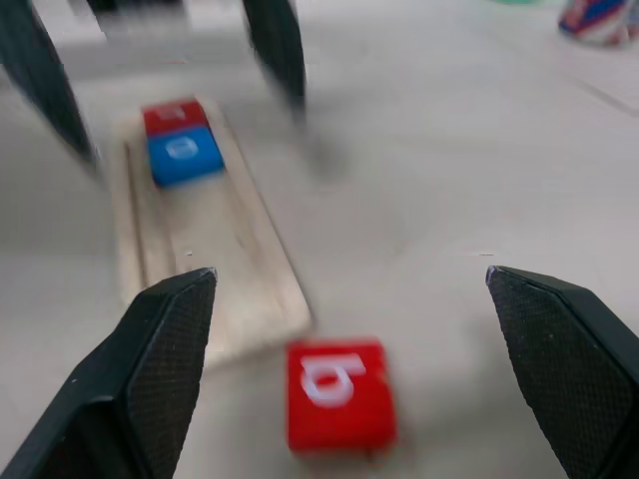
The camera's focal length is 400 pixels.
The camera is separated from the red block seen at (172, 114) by 21.3 centimetres.
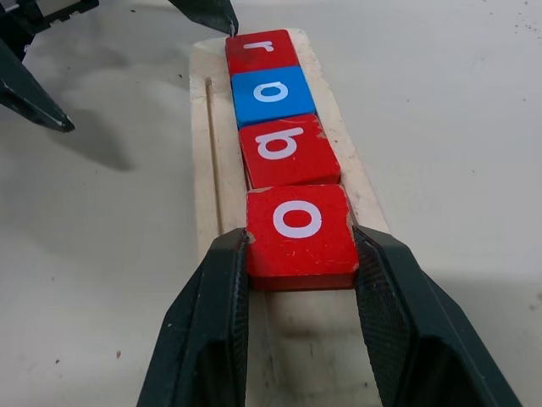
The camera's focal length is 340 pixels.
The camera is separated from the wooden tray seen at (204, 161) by 13.0 centimetres.
